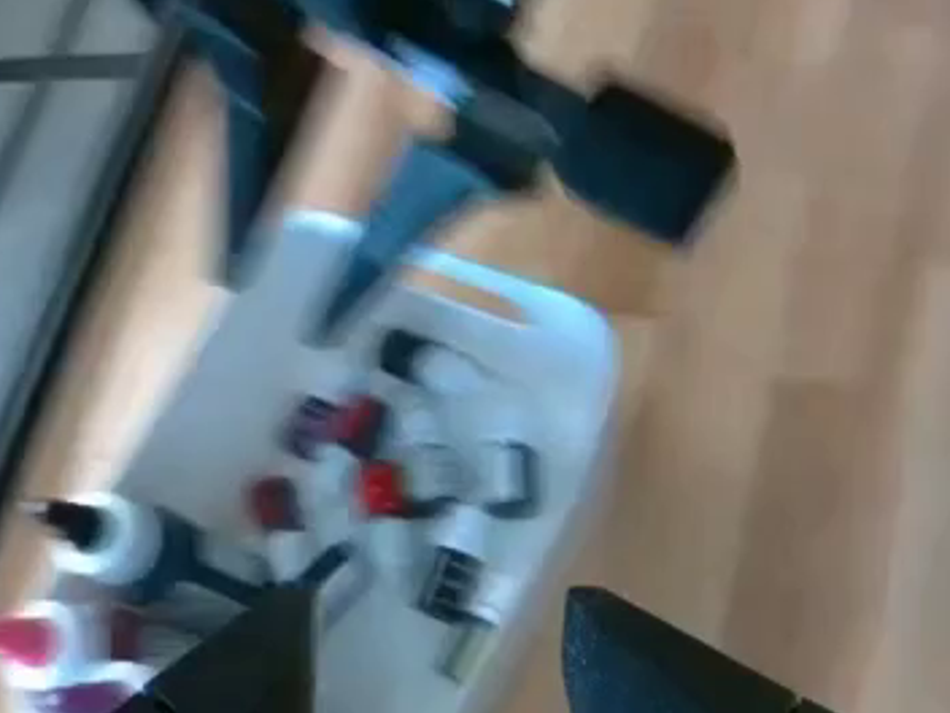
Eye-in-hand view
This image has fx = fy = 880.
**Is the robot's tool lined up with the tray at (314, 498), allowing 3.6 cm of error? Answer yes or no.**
no

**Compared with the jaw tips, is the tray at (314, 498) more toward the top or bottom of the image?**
top

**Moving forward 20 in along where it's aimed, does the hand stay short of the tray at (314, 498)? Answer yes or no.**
no

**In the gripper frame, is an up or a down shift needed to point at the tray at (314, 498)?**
down

